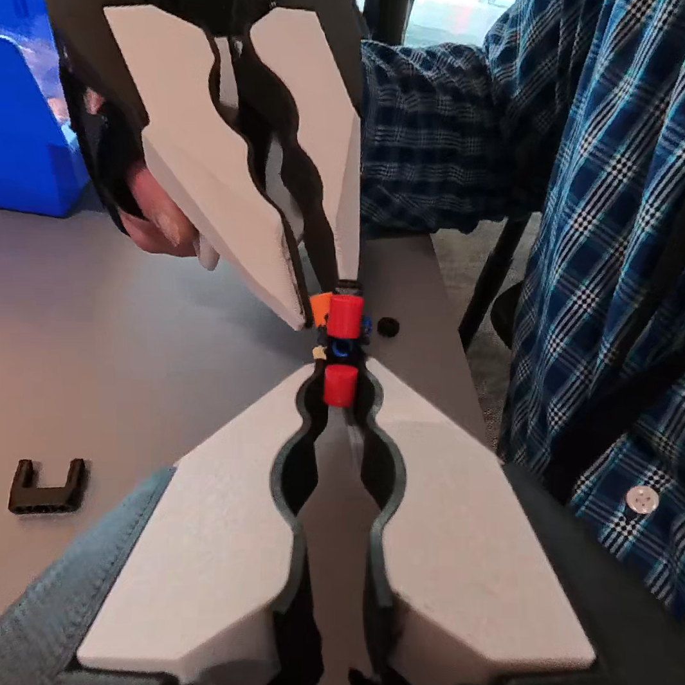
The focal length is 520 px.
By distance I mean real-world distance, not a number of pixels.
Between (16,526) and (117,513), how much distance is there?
0.508 feet

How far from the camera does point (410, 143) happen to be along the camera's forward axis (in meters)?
0.335

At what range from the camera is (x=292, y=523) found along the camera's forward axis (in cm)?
8.1

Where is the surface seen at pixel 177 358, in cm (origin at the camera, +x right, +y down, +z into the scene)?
(-8.8, 1.1, 27.7)

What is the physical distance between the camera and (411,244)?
40.2cm

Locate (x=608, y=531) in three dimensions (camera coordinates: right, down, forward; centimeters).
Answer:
(9.3, 6.8, 17.5)

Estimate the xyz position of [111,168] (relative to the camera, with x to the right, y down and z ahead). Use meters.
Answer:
(-0.078, -0.056, 0.184)

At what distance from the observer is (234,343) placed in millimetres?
293

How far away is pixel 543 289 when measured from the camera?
25.3 cm

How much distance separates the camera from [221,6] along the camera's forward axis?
0.180 meters

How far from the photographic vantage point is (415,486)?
0.087 m

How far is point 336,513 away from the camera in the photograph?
0.734 feet

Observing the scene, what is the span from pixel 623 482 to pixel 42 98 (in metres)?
0.331

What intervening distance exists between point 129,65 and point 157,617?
14.1 cm

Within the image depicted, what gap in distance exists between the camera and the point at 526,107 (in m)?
0.333
